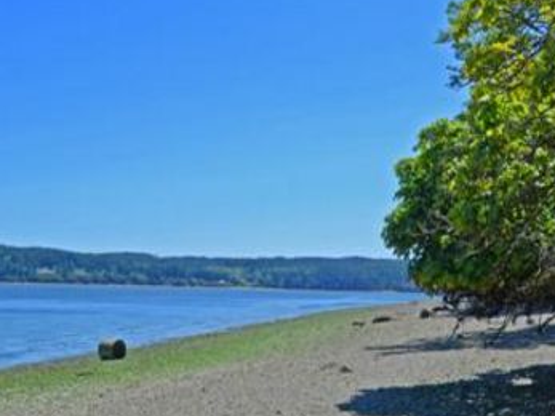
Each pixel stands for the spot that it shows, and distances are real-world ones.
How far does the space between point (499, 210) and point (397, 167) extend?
1122 centimetres

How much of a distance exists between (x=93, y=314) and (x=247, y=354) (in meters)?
48.0

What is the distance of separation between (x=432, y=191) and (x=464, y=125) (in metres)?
6.60

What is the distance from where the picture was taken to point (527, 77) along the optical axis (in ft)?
27.7

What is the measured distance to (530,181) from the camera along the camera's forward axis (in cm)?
919

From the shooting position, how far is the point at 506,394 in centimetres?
1251

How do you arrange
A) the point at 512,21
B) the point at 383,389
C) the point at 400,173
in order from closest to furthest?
the point at 512,21 → the point at 383,389 → the point at 400,173

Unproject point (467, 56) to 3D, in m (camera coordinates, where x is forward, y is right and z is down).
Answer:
(8.94, 2.01, -1.59)

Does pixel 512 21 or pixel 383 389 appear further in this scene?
pixel 383 389

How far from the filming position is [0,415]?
1567 cm

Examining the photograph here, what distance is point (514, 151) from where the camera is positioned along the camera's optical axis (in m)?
9.28

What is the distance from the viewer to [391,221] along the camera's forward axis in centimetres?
1987

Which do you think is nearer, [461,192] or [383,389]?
[461,192]

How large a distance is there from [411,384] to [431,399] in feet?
7.53

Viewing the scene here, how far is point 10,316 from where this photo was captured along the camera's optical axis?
229 ft

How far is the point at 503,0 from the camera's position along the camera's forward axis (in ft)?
27.8

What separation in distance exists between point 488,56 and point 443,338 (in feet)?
69.3

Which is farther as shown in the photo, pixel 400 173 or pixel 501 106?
pixel 400 173

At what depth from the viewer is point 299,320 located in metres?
55.4

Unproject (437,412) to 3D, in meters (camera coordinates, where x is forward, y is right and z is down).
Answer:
(11.23, 2.11, 2.69)

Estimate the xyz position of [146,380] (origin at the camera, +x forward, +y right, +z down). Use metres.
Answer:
(21.06, -3.17, 4.18)

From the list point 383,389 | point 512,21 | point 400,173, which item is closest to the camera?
point 512,21

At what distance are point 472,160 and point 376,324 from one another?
34943 mm
